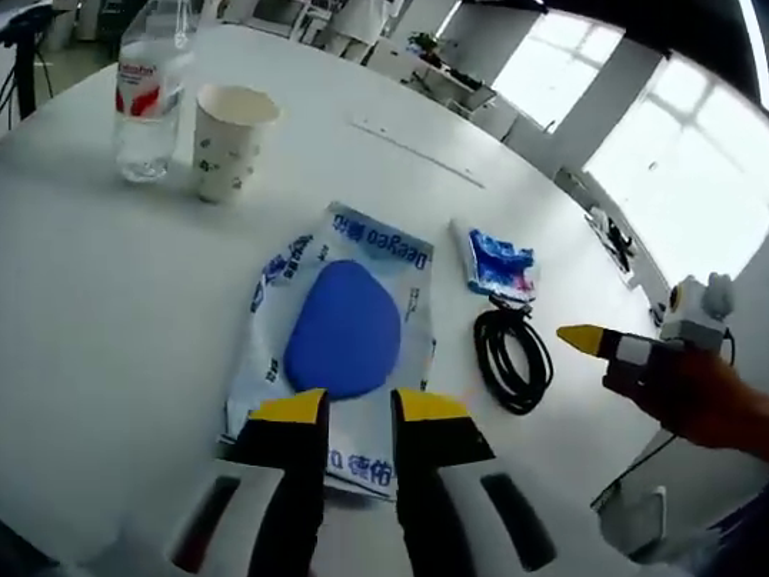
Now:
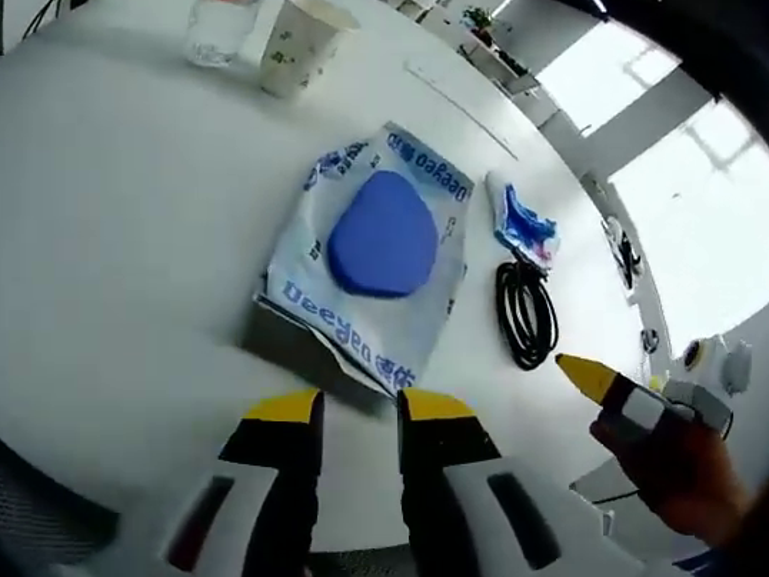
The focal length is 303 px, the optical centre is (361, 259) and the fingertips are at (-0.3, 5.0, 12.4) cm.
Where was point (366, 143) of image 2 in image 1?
[311, 235]
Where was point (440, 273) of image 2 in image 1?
[408, 356]
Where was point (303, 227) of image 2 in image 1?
[256, 353]
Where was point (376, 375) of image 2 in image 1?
[350, 477]
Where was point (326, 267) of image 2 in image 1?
[286, 385]
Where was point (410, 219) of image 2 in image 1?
[368, 305]
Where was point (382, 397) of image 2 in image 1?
[364, 496]
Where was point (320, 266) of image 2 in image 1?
[280, 386]
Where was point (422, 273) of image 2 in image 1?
[387, 362]
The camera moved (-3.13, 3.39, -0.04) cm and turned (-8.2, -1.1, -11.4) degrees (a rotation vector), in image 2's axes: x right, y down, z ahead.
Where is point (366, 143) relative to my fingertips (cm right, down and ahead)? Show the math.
Same point in image 1: (311, 235)
Lens distortion: small
With the camera's turn undone = (311, 235) rotated by (8.2, 1.1, 11.4) degrees = (326, 182)
Parallax in x = 326 - 366 = -40 px
Pixels from centre = 326 - 361 = -35 px
Depth = (focal length × move right - pixels from centre × move ahead) / parallax = (303 × (-3.13) - (-35) × (-0.04)) / (-40) = (-948.39 - 1.4) / (-40) = -949.79 / (-40) = 23.7 cm
Right of the camera ≈ 0.5 cm
Down from the camera ≈ -9.6 cm
Offset = (right, down, depth) - fingertips = (0.5, -9.6, 23.7) - (-0.3, 5.0, 12.4) = (0.8, -14.6, 11.3) cm
Would closing now pinch that exact spot? no
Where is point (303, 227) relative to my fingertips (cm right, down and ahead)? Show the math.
Same point in image 1: (256, 353)
Lens distortion: too large to triangulate
Depth by eye ≈ 15.9 cm
Right of the camera = (x - centre x) × depth / focal length = (303 - 361) × 15.9 / 303 = -3.0 cm
Down from the camera = (y - centre y) × depth / focal length = (227 - 259) × 15.9 / 303 = -1.7 cm
Offset = (right, down, depth) - fingertips = (-3.0, -1.7, 15.9) - (-0.3, 5.0, 12.4) = (-2.7, -6.7, 3.5) cm
Would closing now pinch that exact spot? no
